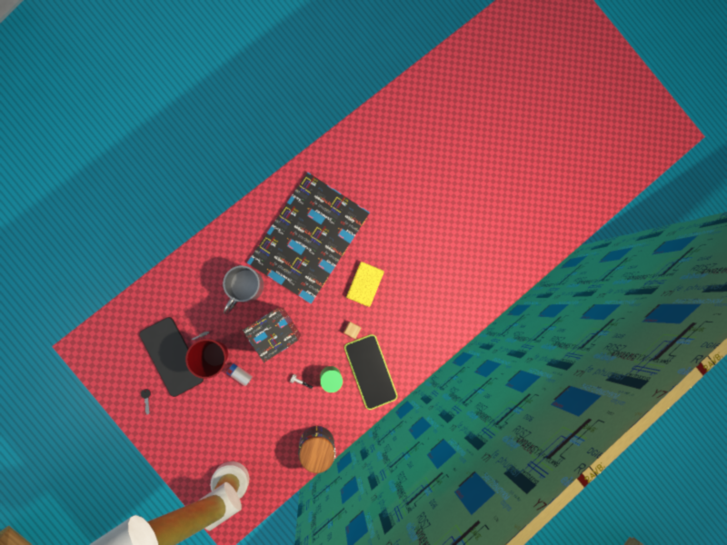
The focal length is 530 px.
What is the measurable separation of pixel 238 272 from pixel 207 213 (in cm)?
101.8

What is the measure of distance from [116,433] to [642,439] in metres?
2.10

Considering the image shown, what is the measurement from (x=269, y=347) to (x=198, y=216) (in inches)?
49.81

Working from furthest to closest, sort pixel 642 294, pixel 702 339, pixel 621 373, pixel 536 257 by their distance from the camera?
pixel 642 294 > pixel 536 257 > pixel 621 373 > pixel 702 339

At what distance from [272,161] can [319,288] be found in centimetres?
110.7

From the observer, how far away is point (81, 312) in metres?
2.01

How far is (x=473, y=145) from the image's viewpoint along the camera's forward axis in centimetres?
121.8

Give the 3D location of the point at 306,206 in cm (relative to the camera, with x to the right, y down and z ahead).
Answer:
(-12.5, -14.5, 116.2)

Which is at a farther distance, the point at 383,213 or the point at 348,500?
the point at 348,500

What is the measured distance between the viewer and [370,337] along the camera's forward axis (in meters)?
1.16

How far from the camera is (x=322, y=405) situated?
1150mm

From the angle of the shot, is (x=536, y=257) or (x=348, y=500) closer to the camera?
(x=536, y=257)

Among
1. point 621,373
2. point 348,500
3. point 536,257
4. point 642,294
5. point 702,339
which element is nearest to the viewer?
point 702,339

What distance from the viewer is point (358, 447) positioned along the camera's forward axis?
192.9 centimetres

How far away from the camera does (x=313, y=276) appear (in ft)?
3.78

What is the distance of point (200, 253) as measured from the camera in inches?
45.17

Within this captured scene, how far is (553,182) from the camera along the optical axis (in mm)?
1230

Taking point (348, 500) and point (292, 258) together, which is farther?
point (348, 500)

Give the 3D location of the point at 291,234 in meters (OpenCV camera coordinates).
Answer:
(-0.158, -0.083, 1.155)

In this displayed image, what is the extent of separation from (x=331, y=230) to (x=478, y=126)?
0.42m

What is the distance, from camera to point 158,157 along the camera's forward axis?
2.07 m

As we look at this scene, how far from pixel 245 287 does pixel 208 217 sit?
3.364 feet

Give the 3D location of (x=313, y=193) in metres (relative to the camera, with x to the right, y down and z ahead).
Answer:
(-0.110, -0.174, 1.165)
